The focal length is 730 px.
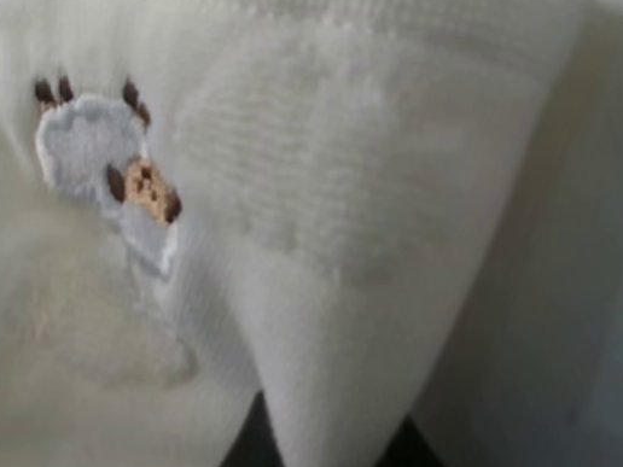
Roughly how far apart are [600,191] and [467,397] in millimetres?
38

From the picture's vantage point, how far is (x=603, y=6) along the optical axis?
97mm

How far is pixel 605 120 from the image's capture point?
3.85 inches

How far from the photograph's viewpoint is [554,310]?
0.345ft

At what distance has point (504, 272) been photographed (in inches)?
4.33

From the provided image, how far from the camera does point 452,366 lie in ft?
0.387

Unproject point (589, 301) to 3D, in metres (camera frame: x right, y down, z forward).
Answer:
(0.038, 0.009, 0.101)

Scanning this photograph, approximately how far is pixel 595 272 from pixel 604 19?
33mm

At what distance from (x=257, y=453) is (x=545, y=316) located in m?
0.045

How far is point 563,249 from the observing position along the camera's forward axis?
0.103 metres

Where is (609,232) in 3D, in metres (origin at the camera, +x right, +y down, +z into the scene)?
(0.039, 0.000, 0.099)

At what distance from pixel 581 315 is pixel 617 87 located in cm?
3.1

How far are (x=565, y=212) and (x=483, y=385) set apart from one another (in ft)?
0.098

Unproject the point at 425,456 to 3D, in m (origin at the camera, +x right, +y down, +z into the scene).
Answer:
(0.015, 0.029, 0.095)

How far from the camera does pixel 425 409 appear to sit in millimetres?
122

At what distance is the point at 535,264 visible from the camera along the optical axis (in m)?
0.106

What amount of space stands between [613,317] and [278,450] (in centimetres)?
4.8

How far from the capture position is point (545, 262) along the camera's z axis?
10.5 centimetres
